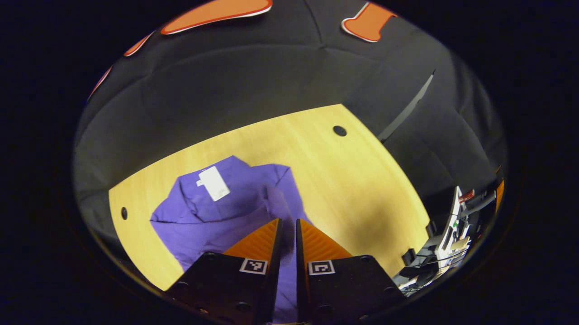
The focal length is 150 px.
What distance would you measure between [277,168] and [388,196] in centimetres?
40.0

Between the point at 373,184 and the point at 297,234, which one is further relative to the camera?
the point at 373,184

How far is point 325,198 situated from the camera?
1.140 feet

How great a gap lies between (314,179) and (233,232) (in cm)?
24.8

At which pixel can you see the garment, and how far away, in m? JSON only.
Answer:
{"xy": [217, 212], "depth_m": 0.294}

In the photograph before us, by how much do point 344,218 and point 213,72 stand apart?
18.54 inches

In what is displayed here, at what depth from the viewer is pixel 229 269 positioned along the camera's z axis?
2.11 inches

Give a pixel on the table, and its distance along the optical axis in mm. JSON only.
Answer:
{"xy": [362, 189], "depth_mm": 381}

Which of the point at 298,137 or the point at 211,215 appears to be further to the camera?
the point at 298,137

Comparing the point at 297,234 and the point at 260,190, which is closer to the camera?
the point at 297,234

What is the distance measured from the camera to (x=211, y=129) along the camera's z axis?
34.6cm

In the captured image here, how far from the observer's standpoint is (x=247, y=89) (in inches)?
10.73

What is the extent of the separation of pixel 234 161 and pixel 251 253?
31.3 cm

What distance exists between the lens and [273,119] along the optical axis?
439mm

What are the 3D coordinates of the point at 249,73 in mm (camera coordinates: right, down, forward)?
(-80, -215, 228)

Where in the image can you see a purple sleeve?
[279,205]

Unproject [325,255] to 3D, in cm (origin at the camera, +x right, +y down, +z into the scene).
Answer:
(2.5, 6.7, 7.7)

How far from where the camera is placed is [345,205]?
0.349m

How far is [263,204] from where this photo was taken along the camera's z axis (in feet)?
1.062

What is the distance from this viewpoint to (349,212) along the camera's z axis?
34.2 cm
